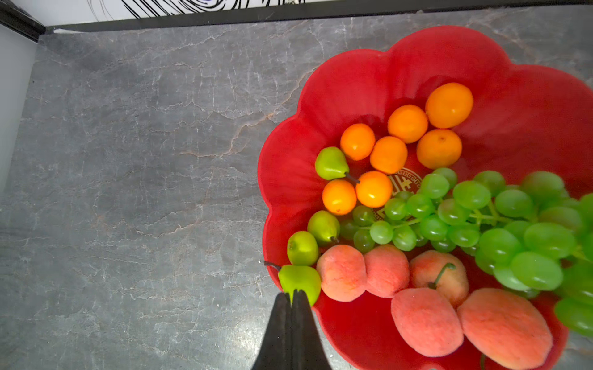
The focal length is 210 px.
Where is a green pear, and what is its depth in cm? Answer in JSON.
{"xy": [324, 224], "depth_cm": 18.9}
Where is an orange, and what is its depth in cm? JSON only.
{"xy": [449, 103], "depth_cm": 16.5}
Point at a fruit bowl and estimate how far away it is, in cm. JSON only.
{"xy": [526, 130], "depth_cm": 16.0}
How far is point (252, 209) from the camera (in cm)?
25.0
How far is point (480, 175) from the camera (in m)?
0.160
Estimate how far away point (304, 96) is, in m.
0.192
